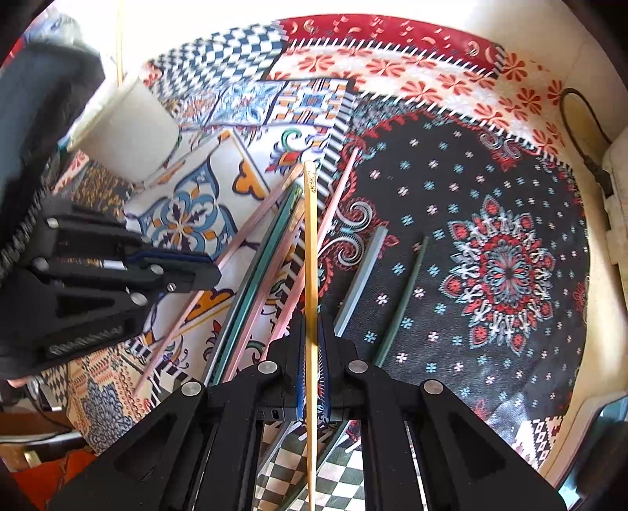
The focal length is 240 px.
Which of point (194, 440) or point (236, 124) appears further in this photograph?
point (236, 124)

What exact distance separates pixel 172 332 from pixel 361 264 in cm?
14.2

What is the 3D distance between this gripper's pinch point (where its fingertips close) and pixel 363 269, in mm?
44

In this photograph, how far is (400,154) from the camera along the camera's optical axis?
15.4cm

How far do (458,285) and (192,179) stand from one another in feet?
0.710

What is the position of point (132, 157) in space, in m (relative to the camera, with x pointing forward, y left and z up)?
(0.167, 0.162, 0.094)

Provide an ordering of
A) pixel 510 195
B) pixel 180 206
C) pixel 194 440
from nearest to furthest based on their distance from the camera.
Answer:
pixel 194 440 → pixel 510 195 → pixel 180 206

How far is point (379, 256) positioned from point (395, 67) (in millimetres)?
205

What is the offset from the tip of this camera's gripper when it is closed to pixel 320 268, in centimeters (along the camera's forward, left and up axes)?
(1.6, -0.7, 3.1)

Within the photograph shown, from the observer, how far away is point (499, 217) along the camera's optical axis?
0.425 ft

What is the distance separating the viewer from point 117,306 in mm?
70

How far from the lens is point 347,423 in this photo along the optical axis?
0.386 feet

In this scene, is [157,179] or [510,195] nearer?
[510,195]

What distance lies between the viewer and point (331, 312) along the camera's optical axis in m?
0.138

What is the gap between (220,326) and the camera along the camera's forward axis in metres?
0.148

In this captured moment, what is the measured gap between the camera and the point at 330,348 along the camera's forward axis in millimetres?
90

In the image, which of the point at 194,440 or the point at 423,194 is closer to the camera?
the point at 194,440

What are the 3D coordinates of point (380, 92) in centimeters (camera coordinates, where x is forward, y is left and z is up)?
(17.2, -6.6, 14.9)

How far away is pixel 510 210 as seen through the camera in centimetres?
12.9

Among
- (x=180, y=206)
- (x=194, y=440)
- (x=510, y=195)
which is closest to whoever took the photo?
(x=194, y=440)

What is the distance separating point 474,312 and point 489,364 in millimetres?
37

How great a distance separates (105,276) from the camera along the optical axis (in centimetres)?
7.4

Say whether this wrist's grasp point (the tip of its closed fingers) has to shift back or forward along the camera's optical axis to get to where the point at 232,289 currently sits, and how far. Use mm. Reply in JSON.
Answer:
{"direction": "forward", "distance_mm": 23}

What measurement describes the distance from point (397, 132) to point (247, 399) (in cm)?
19.1

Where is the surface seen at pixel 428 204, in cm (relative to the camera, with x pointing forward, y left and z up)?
(14.2, -8.0, 3.6)

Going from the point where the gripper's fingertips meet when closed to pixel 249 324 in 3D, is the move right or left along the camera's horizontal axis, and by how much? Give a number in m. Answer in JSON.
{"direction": "left", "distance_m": 0.037}

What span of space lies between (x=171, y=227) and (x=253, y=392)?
15.9 centimetres
